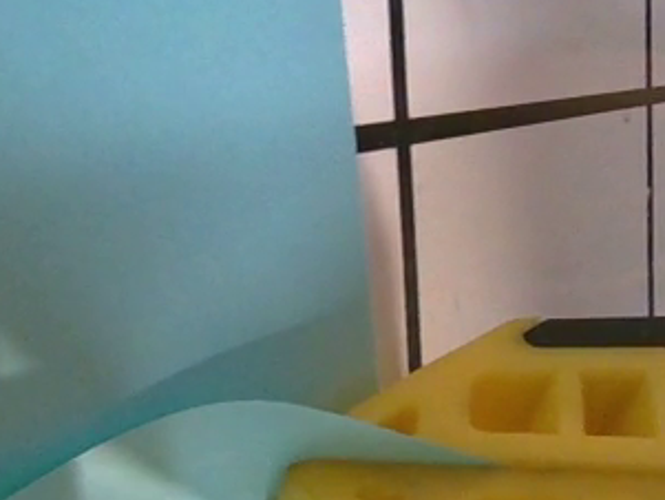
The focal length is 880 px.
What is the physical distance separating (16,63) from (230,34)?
0.099ft

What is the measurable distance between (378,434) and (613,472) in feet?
0.088

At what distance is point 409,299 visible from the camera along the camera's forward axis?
13.9cm

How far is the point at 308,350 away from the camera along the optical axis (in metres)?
0.120

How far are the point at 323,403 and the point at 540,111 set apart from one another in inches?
3.04

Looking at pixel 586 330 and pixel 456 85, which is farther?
pixel 456 85

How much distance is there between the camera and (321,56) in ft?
0.389

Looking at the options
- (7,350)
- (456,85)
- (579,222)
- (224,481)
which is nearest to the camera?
(7,350)

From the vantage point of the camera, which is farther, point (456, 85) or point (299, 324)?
point (456, 85)

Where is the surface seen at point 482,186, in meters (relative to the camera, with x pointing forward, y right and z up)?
(0.154, 0.025, 0.011)

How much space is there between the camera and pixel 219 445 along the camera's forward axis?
103 millimetres

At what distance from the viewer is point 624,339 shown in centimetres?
12.1

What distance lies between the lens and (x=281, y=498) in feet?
0.357

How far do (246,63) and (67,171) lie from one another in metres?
0.030

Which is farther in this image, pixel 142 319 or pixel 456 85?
pixel 456 85

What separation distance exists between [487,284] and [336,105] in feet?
0.168

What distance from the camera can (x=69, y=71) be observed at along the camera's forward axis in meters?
0.088

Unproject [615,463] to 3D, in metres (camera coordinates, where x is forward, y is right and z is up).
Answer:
(0.104, 0.032, -0.024)

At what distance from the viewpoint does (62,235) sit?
88 mm

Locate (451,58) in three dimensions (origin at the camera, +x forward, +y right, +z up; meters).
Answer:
(0.144, 0.019, 0.031)

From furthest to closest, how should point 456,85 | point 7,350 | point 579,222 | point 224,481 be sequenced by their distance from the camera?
point 579,222, point 456,85, point 224,481, point 7,350

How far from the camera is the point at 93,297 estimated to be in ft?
0.301
